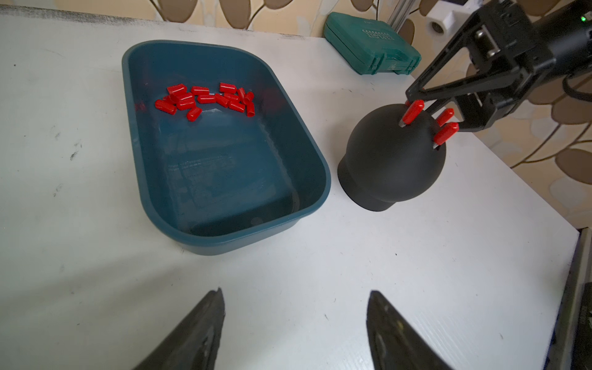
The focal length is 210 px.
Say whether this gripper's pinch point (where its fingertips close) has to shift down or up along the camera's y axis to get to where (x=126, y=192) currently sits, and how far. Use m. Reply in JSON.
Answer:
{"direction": "up", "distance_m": 0.043}

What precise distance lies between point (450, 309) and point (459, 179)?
259 millimetres

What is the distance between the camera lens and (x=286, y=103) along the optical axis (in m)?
0.26

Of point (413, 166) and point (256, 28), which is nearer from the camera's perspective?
point (413, 166)

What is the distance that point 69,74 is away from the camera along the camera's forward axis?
10.10 inches

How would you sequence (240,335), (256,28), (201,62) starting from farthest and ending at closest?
(256,28) → (201,62) → (240,335)

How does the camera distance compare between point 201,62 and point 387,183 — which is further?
point 201,62

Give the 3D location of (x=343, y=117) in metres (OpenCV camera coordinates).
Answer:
(0.091, -0.122, 0.398)

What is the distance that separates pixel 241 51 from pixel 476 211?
1.535 ft

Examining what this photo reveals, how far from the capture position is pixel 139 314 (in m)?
0.16

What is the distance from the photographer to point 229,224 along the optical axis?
0.22 m

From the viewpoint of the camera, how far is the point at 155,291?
171 mm

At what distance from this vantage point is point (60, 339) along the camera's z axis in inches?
5.58

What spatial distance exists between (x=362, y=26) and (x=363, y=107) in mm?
282

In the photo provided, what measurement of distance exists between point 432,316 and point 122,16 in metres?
0.63

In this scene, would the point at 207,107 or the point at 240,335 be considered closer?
the point at 240,335

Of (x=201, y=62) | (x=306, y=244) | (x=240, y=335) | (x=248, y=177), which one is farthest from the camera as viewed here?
(x=201, y=62)

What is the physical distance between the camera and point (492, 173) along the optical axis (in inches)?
18.36

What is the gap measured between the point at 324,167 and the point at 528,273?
0.39 metres

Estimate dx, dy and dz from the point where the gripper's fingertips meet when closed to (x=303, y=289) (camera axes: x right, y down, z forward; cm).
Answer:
(0.8, 5.0, 11.4)

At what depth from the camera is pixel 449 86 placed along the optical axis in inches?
8.51

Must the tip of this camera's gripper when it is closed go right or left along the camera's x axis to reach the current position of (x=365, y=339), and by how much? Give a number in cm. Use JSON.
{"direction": "right", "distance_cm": 6.9}

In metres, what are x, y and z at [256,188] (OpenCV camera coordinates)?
(-0.048, 0.005, 0.253)

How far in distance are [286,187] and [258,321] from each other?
14.2 centimetres

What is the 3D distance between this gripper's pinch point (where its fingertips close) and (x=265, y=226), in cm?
7.8

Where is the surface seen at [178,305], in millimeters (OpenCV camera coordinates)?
(-98, 94, 171)

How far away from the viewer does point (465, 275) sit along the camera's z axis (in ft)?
0.93
